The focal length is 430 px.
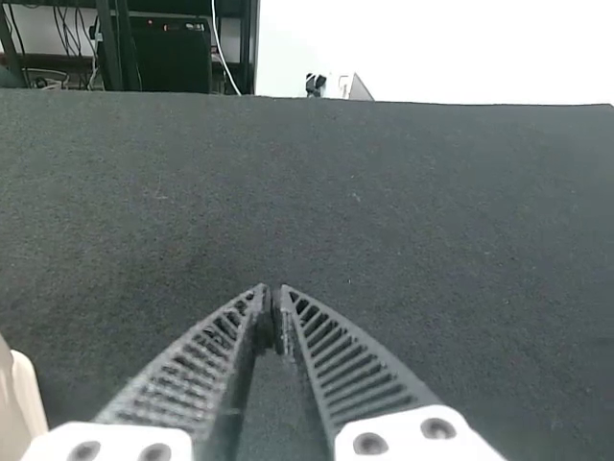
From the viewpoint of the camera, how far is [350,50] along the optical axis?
1.47 m

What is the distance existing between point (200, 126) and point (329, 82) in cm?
125.6

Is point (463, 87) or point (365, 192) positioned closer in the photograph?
point (365, 192)

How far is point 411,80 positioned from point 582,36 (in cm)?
47.6

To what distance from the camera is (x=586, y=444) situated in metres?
0.24

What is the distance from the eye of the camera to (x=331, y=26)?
1.48 metres

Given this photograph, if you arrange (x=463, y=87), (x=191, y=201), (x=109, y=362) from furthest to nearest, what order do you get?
(x=463, y=87), (x=191, y=201), (x=109, y=362)

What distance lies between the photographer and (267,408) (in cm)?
23.9

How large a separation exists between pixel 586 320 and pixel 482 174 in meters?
0.17

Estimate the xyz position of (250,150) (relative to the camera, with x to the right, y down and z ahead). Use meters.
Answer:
(-0.049, -0.070, 0.415)

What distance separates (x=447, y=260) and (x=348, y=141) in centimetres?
16.9

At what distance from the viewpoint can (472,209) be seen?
1.260 ft

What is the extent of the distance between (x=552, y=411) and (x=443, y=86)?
117.5 centimetres

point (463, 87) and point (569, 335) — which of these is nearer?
point (569, 335)

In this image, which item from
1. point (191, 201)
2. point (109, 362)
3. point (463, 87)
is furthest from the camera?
point (463, 87)

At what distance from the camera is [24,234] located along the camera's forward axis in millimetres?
311

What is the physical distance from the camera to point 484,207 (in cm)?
38.8

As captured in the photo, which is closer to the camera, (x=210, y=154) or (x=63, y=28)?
(x=210, y=154)

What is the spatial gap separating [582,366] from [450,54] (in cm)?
112.5

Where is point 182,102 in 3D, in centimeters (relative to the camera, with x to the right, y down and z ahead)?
(-12.7, -12.9, 46.4)

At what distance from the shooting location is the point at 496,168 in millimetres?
436

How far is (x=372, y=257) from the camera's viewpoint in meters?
0.33

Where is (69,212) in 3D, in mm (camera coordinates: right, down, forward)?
(-176, -8, 331)
